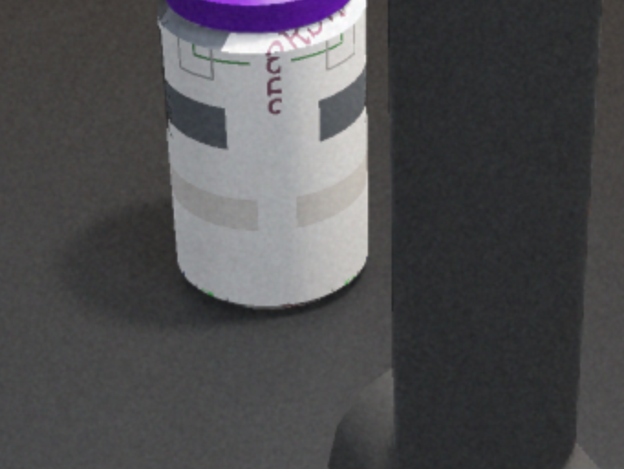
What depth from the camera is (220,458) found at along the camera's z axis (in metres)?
0.688

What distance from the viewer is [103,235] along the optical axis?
0.815m

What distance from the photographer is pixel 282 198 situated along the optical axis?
2.393ft

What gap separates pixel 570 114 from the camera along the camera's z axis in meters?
0.408

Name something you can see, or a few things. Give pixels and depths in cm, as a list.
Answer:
- jar (266, 110): 70.7 cm

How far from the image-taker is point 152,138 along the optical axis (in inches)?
34.75

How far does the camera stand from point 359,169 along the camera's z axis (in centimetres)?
75.0

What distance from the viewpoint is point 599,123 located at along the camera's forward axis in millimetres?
882
